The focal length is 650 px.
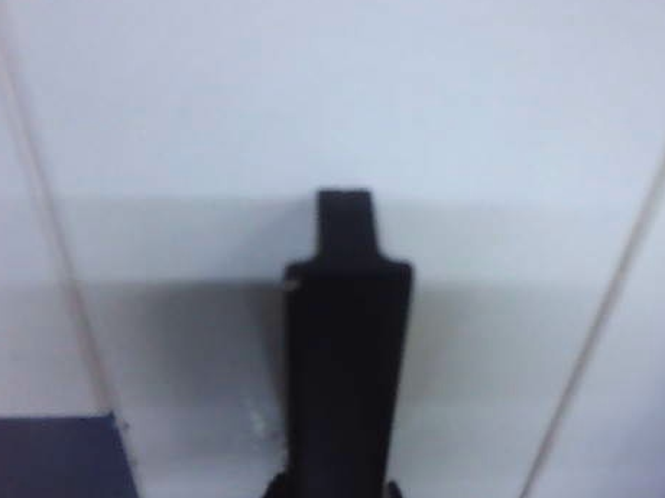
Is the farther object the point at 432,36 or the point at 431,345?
the point at 431,345

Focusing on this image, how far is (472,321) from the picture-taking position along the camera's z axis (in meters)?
0.099

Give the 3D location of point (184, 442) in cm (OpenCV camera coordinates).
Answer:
(-2.5, 3.3, 11.6)

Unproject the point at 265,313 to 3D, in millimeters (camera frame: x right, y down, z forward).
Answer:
(-10, 9, 96)

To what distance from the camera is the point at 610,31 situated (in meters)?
0.069

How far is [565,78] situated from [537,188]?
15mm

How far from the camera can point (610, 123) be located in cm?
7.7

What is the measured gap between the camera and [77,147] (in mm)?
81

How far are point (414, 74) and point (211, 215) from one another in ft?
0.105

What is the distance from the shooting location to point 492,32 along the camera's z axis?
0.070 meters

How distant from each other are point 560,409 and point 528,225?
43 millimetres

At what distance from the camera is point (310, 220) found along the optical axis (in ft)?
0.283

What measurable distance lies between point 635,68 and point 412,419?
6.8cm

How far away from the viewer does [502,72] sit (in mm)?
73

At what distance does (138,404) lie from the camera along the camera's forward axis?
110 mm

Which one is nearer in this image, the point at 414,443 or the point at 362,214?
the point at 362,214

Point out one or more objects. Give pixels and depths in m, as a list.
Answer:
- handle (344, 365): 0.081 m
